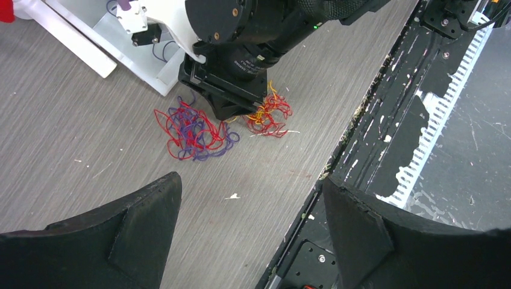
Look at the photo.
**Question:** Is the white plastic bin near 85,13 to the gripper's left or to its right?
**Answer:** left

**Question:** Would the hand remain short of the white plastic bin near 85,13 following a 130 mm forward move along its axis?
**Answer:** yes

